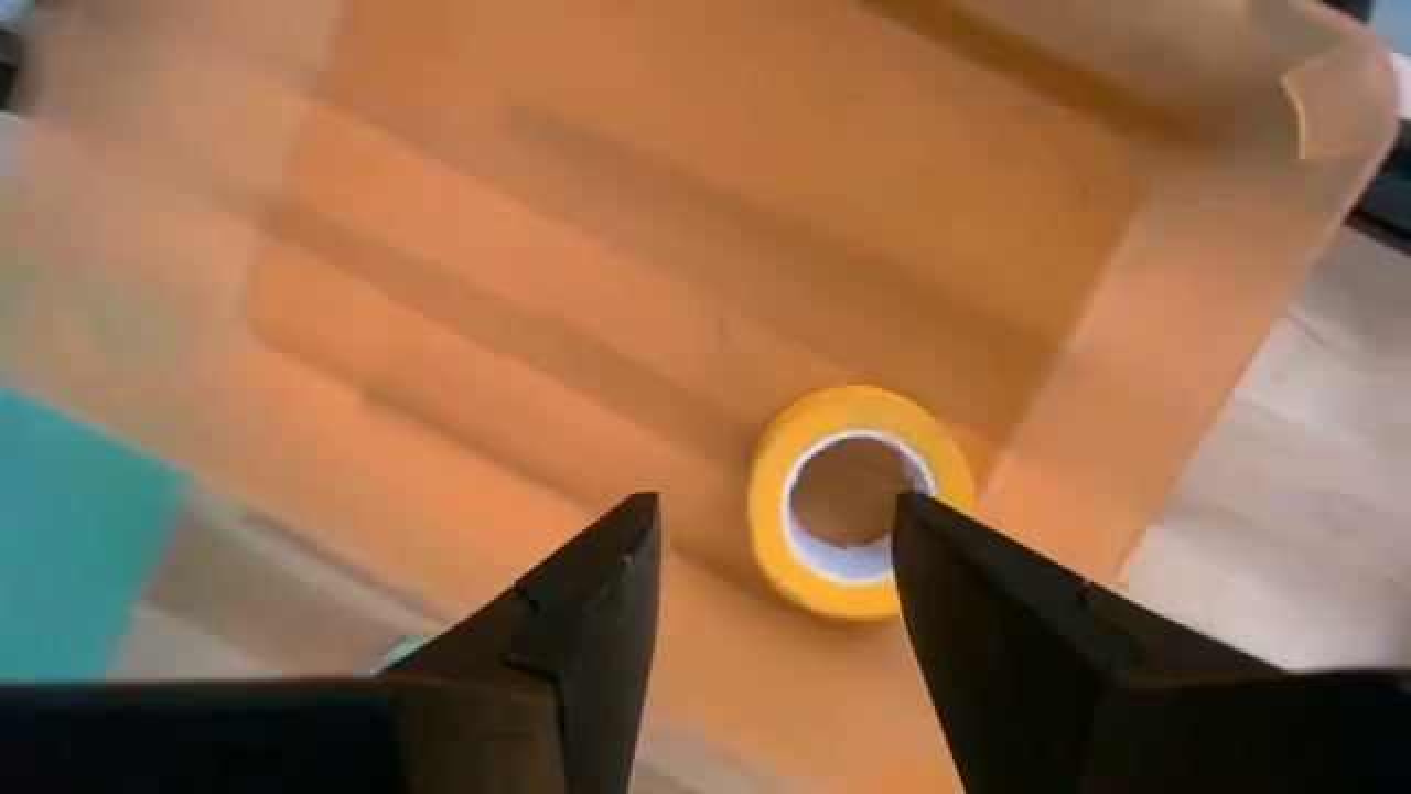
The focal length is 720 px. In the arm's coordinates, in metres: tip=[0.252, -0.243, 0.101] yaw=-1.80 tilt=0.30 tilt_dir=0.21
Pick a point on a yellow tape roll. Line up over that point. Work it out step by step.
Yellow tape roll: at (856, 497)
Where the gripper would land: (798, 441)
Gap right in the picture ≈ 0.017 m
Gap up in the picture ≈ -0.021 m
Picture right, in the arm's axes = (cos(yaw), sin(yaw)) = (cos(-1.80), sin(-1.80)) = (-0.227, -0.974)
Picture up, in the arm's axes = (-sin(yaw), cos(yaw)) = (0.974, -0.227)
Move = gap right × picture right + gap up × picture up = 0.017 × (-0.227, -0.974) + (-0.021) × (0.974, -0.227) = (-0.024, -0.012) m
Goal = tip + move = (0.252, -0.243) + (-0.024, -0.012) = (0.228, -0.255) m
Distance to move = √((-0.024)² + (-0.012)²) = 0.027 m
Lined up to begin with (within 0.02 m)? 0.027 ≥ 0.02, so no
